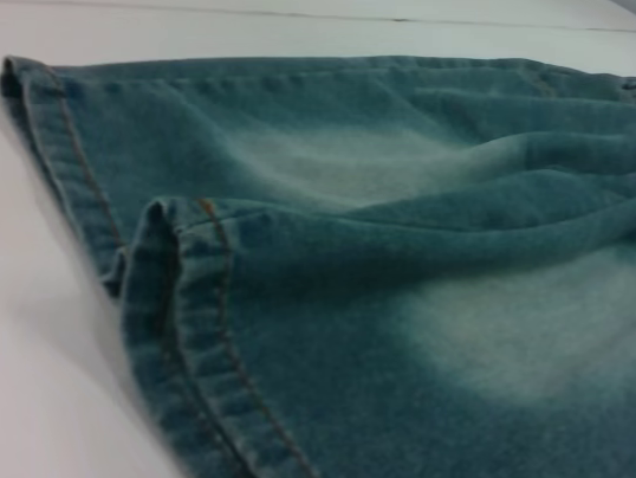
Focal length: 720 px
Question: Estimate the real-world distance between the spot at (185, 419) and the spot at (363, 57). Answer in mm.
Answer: Approximately 335 mm.

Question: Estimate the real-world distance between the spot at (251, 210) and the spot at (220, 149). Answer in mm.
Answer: Approximately 119 mm.

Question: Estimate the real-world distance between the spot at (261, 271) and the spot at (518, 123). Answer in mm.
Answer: Approximately 276 mm.

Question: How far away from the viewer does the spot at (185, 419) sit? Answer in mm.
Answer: Approximately 222 mm.

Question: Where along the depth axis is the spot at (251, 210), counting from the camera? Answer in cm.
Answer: Approximately 23.9 cm.

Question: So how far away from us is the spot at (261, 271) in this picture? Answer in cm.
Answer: Approximately 24.5 cm.

